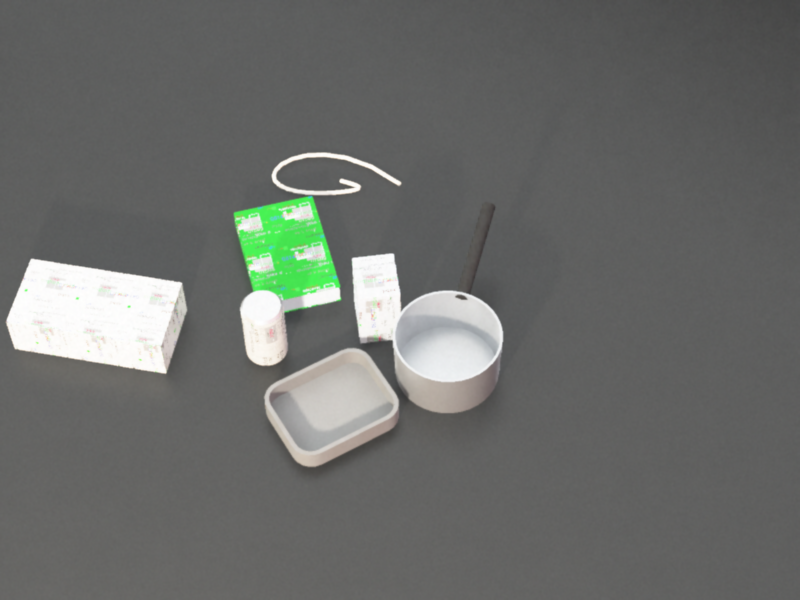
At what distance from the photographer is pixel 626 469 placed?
2.736 metres

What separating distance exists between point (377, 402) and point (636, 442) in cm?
40.8

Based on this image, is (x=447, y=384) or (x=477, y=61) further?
(x=477, y=61)

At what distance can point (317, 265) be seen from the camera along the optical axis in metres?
2.923

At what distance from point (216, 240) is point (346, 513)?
567 millimetres

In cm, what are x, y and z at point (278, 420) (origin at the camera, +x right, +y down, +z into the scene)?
(-18.7, 18.6, 275.3)

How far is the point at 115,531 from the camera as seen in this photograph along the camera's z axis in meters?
2.683

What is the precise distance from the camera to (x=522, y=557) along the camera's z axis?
2.651 m

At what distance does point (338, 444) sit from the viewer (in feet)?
8.951

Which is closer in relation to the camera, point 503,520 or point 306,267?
point 503,520

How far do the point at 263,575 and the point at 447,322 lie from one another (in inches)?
20.54

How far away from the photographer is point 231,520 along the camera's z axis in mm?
2692

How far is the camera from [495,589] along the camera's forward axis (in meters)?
2.621

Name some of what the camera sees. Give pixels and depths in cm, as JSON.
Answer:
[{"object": "box", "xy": [97, 315], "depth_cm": 282.0}]

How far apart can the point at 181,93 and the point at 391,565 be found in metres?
1.011

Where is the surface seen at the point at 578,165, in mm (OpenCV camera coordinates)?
(308, -232, 3086)

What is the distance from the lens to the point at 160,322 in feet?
9.221

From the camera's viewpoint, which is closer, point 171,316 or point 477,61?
point 171,316
